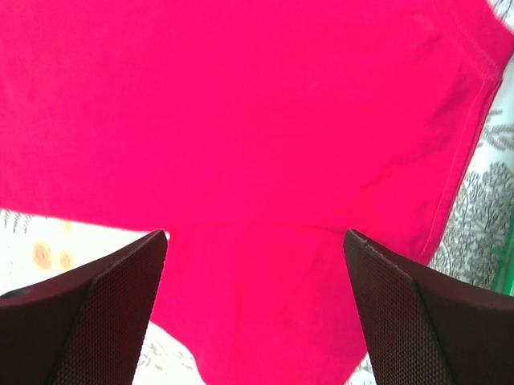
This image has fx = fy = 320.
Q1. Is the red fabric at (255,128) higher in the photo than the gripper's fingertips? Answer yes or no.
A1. yes

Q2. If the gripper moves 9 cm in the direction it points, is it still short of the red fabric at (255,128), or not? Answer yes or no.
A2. yes

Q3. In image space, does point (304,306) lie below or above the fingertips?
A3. below

